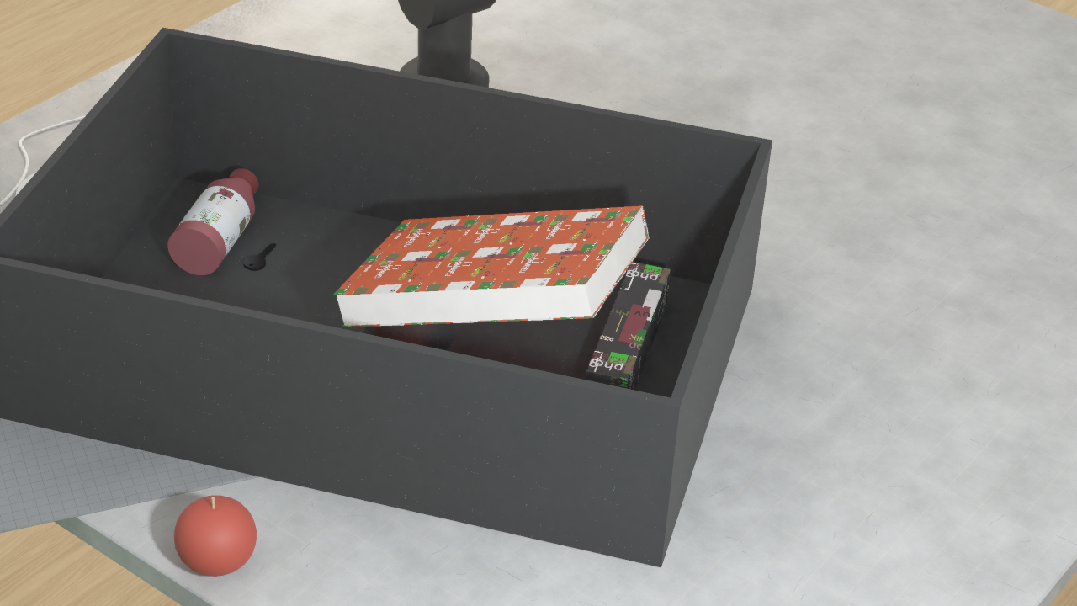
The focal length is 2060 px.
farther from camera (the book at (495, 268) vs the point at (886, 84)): the point at (886, 84)
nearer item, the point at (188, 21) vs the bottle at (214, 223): the bottle at (214, 223)
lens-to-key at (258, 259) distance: 2.0 m
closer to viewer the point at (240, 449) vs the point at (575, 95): the point at (240, 449)
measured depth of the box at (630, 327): 1.8 m
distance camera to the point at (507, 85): 2.3 m
